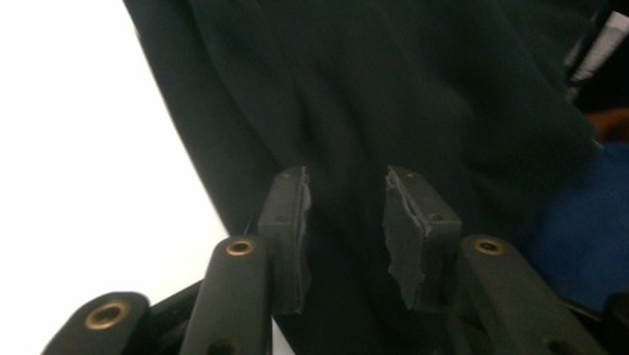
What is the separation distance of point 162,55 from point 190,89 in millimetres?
24

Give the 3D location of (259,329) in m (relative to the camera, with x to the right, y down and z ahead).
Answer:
(-0.009, 0.024, 0.052)

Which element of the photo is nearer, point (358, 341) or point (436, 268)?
point (436, 268)

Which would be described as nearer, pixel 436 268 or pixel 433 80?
pixel 436 268

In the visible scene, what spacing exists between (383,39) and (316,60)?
0.119ft

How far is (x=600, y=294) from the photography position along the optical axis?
173 millimetres

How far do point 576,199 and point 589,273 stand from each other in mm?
46

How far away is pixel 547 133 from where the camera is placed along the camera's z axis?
16.2 cm

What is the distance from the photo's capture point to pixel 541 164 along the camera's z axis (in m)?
0.163

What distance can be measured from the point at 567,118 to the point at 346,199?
11.7 cm

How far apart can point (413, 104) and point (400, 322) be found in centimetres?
10.0

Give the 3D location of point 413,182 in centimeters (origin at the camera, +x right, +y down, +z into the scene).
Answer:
(2.8, 0.1, 9.3)

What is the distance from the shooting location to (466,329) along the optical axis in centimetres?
6.4

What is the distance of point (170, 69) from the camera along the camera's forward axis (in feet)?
0.523

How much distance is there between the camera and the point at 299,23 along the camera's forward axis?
0.558ft

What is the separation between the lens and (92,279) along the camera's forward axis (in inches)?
5.25

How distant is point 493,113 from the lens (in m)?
0.167

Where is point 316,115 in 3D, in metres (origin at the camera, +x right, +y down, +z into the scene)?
(0.001, -0.030, 0.160)

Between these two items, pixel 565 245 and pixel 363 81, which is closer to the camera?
pixel 363 81

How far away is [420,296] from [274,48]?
13.6 cm

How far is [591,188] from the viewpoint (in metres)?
0.204

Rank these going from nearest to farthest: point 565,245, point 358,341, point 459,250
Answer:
point 459,250 < point 358,341 < point 565,245

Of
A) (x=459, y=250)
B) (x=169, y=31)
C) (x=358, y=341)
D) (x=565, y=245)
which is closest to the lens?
(x=459, y=250)
